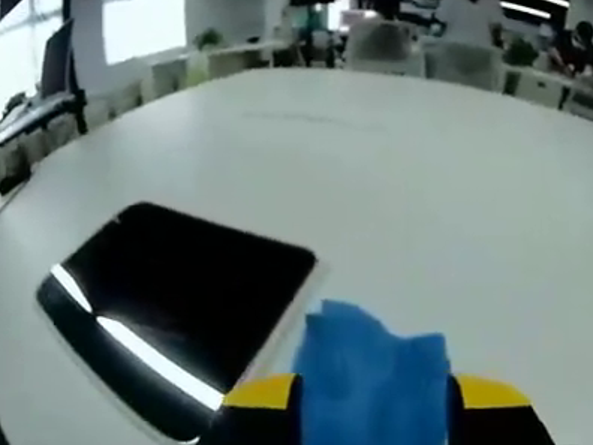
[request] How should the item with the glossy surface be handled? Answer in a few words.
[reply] Gently, by its edges.
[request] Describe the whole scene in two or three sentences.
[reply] A gripper with black and yellow fingers is holding something blue over a large white table. A flat device with a glossy black face lies on the table to the left. Behind it is a bright, blurry room with chairs, plants and windows.
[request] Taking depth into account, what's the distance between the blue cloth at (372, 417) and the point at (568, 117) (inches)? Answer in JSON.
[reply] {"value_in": 38.5}
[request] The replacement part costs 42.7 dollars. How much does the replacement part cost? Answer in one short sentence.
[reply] The replacement part costs 42.7 dollars.
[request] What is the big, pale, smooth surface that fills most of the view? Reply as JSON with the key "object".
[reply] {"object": "table"}
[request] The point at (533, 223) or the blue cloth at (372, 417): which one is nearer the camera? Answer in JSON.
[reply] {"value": "blue cloth at (372, 417)"}
